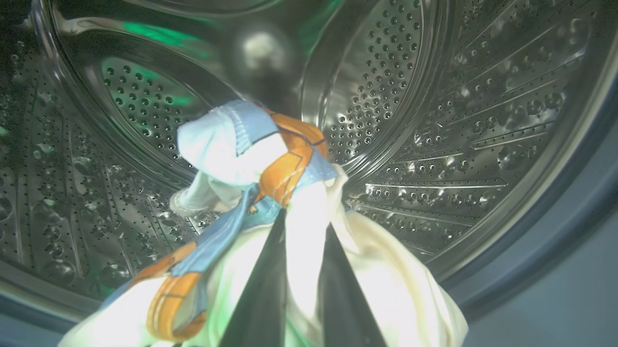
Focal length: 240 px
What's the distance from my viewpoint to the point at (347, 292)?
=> 2.5 inches
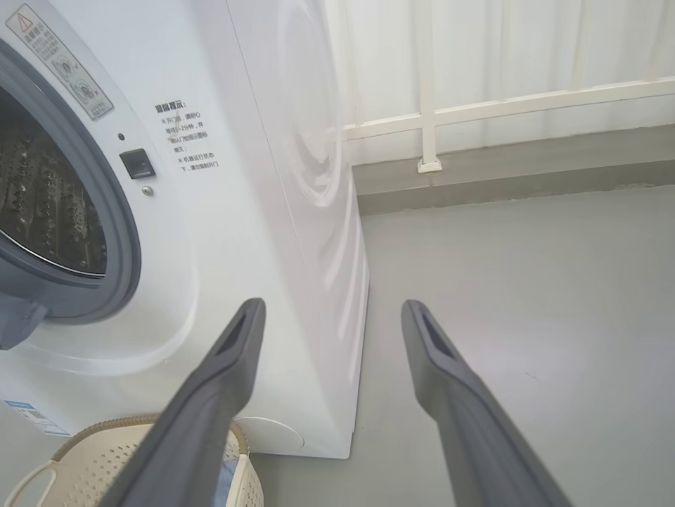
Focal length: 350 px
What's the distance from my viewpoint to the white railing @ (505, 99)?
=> 37.6 inches
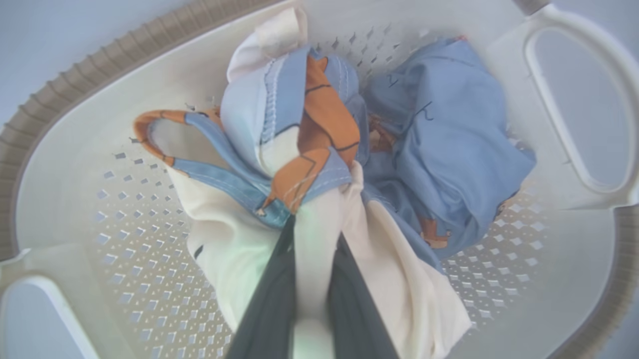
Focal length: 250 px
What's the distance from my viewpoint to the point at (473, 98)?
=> 5.4 inches
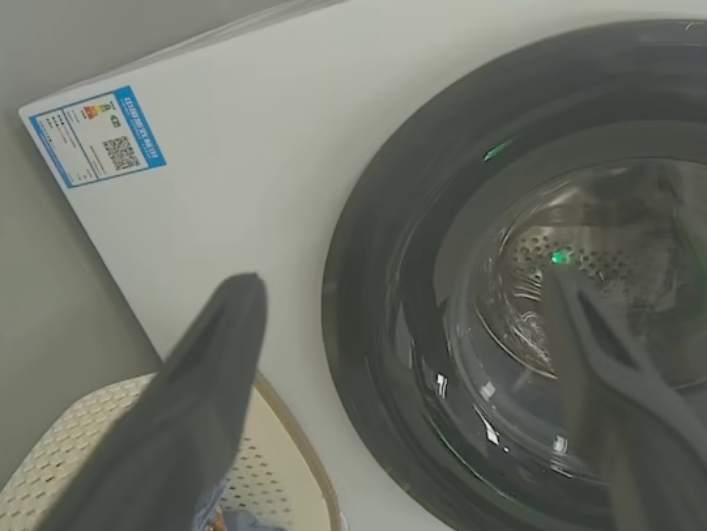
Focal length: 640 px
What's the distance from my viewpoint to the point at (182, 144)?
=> 18.8 inches
